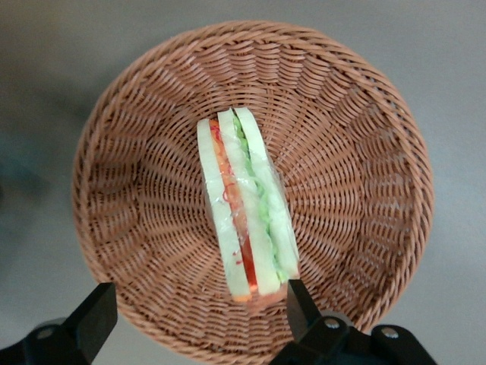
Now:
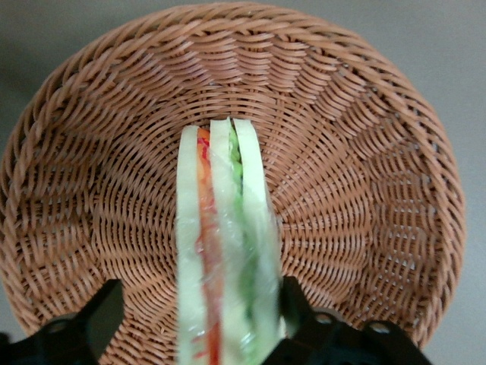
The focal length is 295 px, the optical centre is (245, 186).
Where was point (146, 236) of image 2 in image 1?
[181, 212]
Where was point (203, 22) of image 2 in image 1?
[200, 41]
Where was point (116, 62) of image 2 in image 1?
[143, 80]
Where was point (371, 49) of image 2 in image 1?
[327, 38]
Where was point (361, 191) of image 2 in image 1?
[348, 152]
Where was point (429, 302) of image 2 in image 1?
[411, 231]
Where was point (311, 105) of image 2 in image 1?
[295, 89]
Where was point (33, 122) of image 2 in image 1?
[92, 133]
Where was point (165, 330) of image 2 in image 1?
[205, 289]
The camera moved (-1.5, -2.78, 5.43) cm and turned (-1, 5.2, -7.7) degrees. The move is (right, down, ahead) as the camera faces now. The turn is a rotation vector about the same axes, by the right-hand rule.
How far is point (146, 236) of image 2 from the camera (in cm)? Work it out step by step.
Match in image 1: (181, 212)
Lens distortion: small
Without the rotation = (181, 212) rotated by (1, -5.2, 7.7) degrees = (150, 197)
Parallax in y = 197 - 236 = -39 px
Pixels from centre = 197 - 186 = 11 px
Depth = (focal length · move down - pixels from centre · move ahead) / parallax = (295 · (-2.78) - 11 · 5.43) / (-39) = (-820.1 - 59.73) / (-39) = -879.83 / (-39) = 22.6 cm
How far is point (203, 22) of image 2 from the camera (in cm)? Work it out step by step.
Match in image 1: (200, 41)
Lens distortion: small
Without the rotation = (200, 41) rotated by (1, -5.2, 7.7) degrees = (193, 26)
Parallax in x = 193 - 203 = -10 px
Pixels from centre = 193 - 245 = -52 px
Depth = (focal length · move right - pixels from centre · move ahead) / parallax = (295 · (-1.5) - (-52) · 5.43) / (-10) = (-442.5 - (-282.36)) / (-10) = -160.14 / (-10) = 16.0 cm
